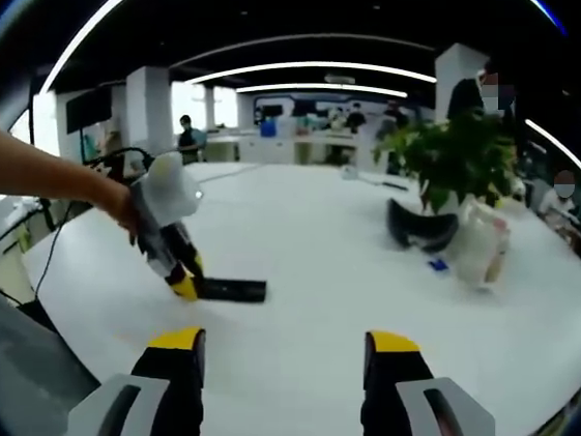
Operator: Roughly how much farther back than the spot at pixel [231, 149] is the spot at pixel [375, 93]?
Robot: Seen from the camera, the spot at pixel [375, 93] lies further off than the spot at pixel [231, 149] by about 62.4cm.
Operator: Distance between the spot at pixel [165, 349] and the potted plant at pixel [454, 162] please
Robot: The 3D distance between the spot at pixel [165, 349] and the potted plant at pixel [454, 162] comes to 50.0cm.
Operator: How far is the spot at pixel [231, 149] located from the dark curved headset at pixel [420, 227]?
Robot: The spot at pixel [231, 149] and the dark curved headset at pixel [420, 227] sit about 348.9cm from each other.
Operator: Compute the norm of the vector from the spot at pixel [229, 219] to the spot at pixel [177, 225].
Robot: The direct distance between the spot at pixel [229, 219] and the spot at pixel [177, 225] works out to 26.7cm.
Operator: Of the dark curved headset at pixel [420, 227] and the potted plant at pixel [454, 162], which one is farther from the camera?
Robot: Of the potted plant at pixel [454, 162] and the dark curved headset at pixel [420, 227], the more distant from the viewpoint is the dark curved headset.
